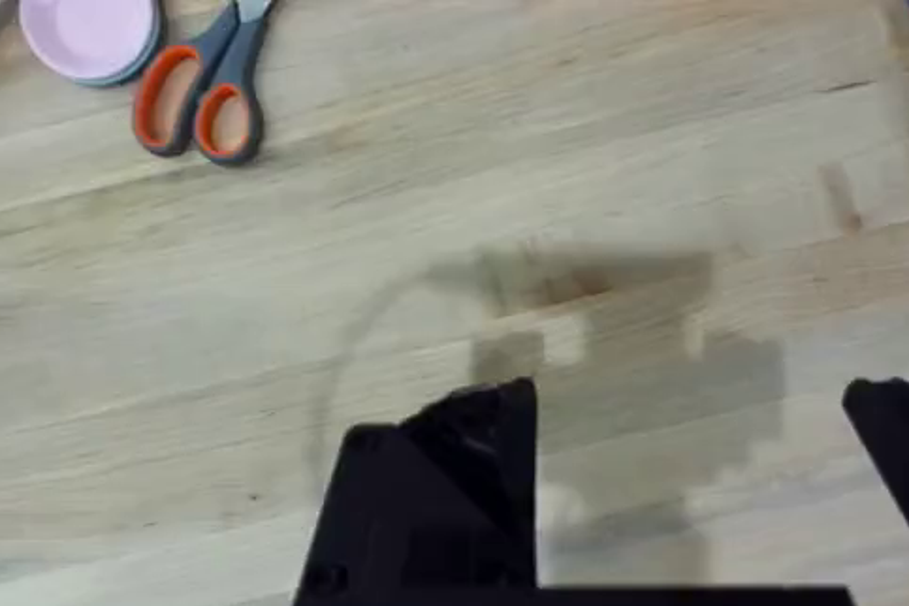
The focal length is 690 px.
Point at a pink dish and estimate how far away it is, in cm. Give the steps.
Position in the image: (85, 31)
Edge pixels: (29, 44), (162, 44)
Size in pixels = 162 - 29 = 133 px
Actual size ~ 7.8 cm
Distance from the camera = focal length * actual size / size in pixels = 690 * 7.8 / 133 = 40.5 cm
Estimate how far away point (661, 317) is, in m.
0.433
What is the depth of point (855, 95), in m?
0.430
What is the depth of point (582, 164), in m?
0.432
